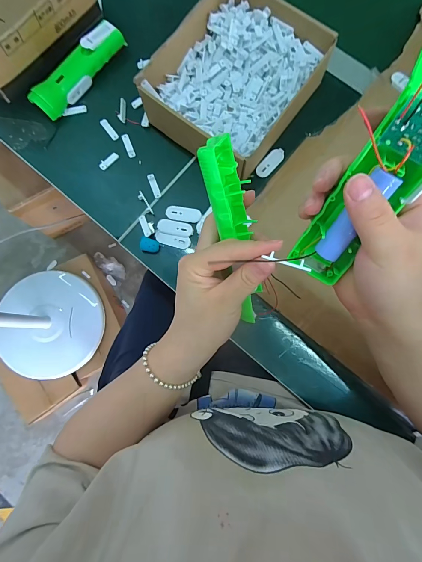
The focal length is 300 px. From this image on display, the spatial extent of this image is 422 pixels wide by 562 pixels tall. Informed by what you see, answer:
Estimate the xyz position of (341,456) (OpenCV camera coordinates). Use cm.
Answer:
(10.4, 14.0, 23.9)

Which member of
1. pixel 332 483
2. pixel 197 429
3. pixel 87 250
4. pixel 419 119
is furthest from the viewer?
pixel 87 250

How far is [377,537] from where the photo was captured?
181 millimetres

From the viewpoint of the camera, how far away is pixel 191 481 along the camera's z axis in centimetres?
22.3

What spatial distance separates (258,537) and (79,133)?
50.8 cm

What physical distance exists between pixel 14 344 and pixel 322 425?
99.2 cm

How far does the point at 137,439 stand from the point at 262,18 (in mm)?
537

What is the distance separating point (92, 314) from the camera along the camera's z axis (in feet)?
3.402

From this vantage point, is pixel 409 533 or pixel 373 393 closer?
pixel 409 533

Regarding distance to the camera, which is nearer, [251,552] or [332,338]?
[251,552]

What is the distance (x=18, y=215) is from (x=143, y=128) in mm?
709

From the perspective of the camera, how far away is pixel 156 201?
42.1cm

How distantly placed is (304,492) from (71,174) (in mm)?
463

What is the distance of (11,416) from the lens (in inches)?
42.87

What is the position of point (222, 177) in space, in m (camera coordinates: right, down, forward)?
(0.008, -0.074, 0.214)

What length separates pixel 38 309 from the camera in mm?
1016

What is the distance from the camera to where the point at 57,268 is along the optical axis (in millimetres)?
1121

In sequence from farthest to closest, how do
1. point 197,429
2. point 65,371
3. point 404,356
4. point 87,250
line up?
point 87,250, point 65,371, point 197,429, point 404,356

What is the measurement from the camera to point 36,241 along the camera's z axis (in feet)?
3.771

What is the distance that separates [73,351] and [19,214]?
474 mm

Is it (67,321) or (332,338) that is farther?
(67,321)

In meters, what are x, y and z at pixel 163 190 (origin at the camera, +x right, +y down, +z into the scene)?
(-0.068, -0.129, 0.423)

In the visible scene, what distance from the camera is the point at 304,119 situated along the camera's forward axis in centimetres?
43.2
